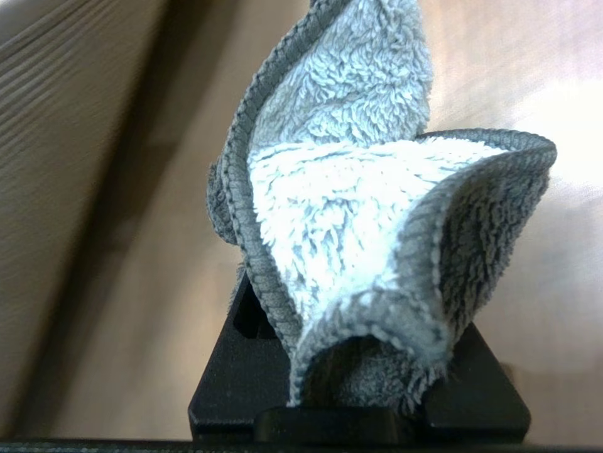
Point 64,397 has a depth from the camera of 280 mm.
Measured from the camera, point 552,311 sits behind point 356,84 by 21 mm.
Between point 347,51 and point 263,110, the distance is 30 mm.
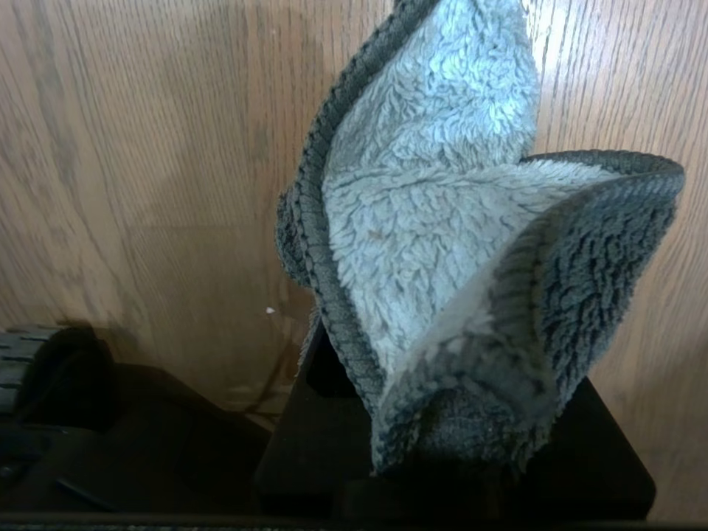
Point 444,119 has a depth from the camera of 117 mm.
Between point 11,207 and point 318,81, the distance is 337 mm.
